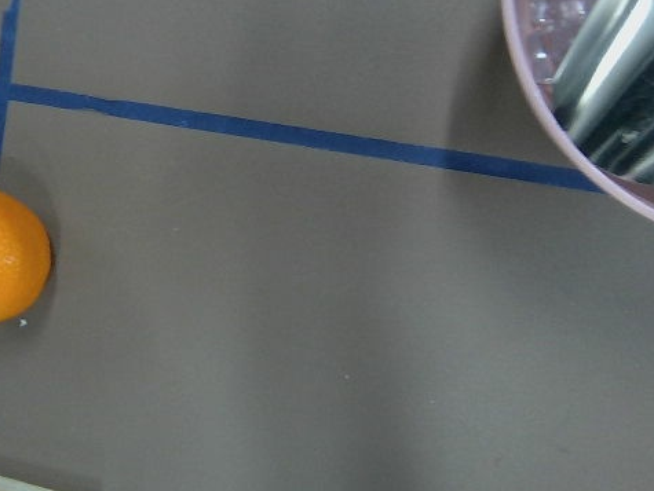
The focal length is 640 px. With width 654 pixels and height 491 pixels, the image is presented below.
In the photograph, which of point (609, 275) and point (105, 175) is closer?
point (609, 275)

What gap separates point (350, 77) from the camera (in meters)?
0.335

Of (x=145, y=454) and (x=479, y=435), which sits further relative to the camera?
(x=145, y=454)

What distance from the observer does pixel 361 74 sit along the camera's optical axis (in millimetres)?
334

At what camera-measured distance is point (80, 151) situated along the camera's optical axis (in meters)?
0.357

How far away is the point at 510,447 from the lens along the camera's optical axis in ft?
1.137

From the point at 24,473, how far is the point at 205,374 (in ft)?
0.434

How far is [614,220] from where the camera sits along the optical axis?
32.8 centimetres

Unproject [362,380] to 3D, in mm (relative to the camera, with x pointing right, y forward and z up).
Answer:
(19, 352, -73)

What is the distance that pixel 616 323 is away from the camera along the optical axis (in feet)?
1.093

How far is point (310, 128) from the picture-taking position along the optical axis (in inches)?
13.40

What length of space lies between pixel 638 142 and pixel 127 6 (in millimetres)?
267

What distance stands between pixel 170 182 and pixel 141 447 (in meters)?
0.156

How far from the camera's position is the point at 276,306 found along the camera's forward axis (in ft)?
1.159

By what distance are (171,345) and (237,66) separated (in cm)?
16.2

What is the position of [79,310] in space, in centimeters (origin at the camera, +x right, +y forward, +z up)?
(-14.5, 36.7, -3.8)

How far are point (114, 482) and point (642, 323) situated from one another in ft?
0.995

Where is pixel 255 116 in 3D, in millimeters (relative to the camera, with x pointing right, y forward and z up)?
(-39, 343, 71)

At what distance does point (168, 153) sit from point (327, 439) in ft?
0.597

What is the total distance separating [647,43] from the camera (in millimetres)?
247
